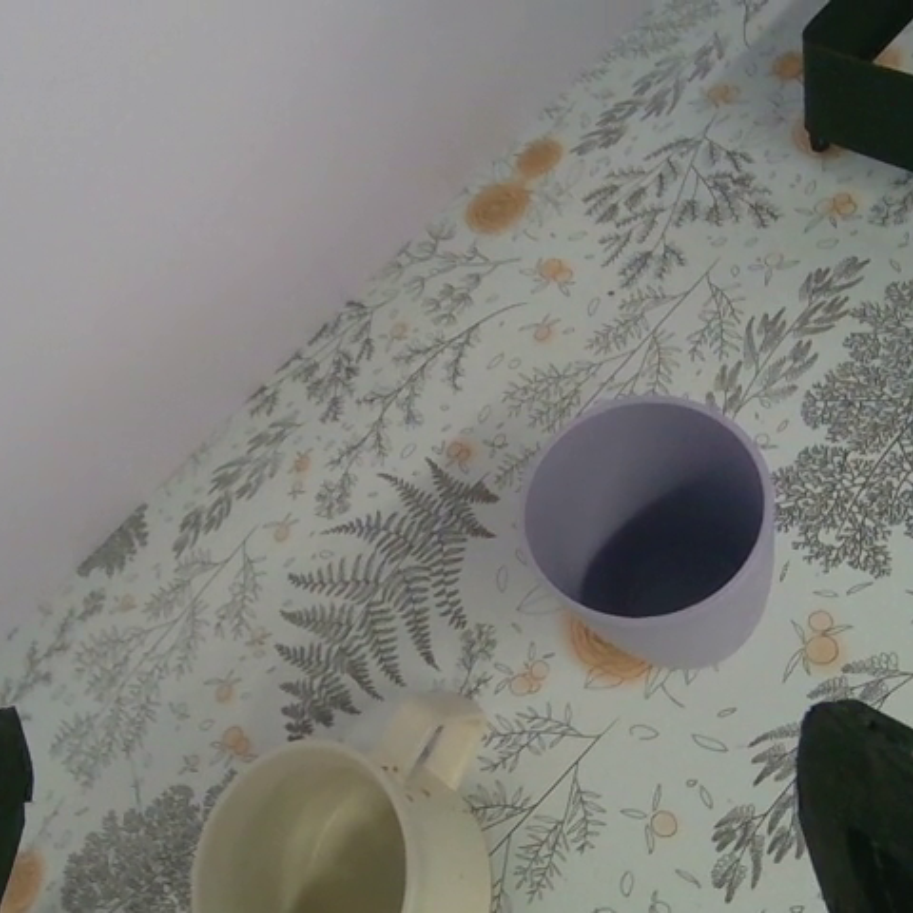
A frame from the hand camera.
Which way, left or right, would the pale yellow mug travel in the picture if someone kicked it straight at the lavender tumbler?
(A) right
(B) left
(A) right
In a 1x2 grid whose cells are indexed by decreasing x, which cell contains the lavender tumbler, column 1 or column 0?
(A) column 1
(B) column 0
(B) column 0
